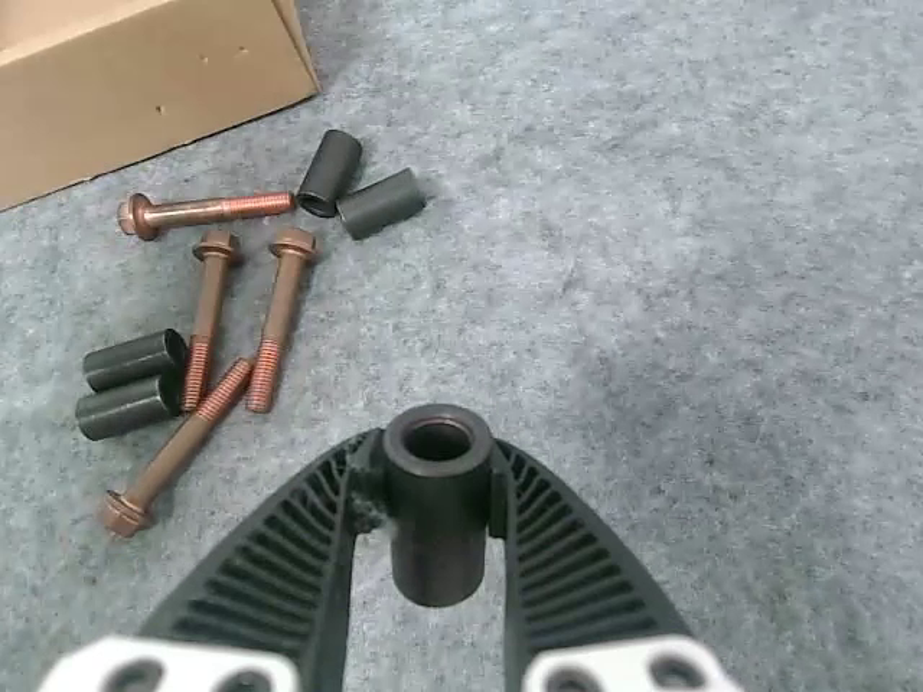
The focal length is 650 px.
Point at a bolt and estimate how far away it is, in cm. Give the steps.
Pixel: (293, 245)
Opposite edges: (246, 407), (299, 230)
Size in pixels = sqrt((299 - 246)^2 + (407 - 230)^2) = 185 px
Physical size: about 7.3 cm
Depth = focal length * physical size / size in pixels = 650 * 7.3 / 185 = 25.6 cm
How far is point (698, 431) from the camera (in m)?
0.226
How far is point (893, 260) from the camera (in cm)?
24.0
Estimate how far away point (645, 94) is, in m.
0.284
